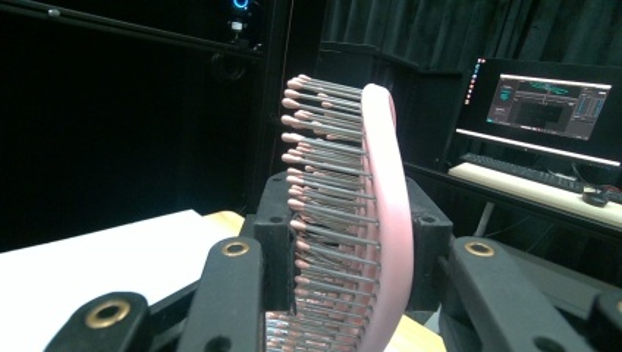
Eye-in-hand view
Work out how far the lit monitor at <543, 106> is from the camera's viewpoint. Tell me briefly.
I'd estimate 4 ft.
